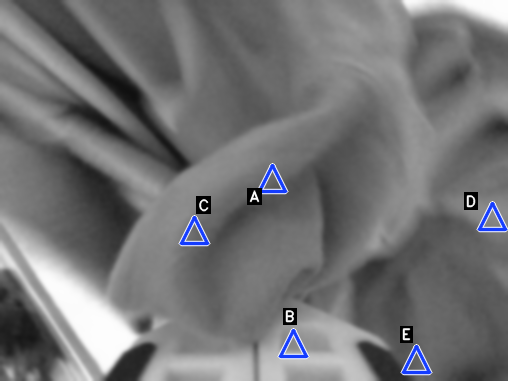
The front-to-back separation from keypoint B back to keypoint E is 0.090 m.
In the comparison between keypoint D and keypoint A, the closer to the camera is keypoint A.
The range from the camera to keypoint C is 0.061 m.
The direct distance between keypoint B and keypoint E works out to 0.130 m.
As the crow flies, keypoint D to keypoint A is 0.151 m.
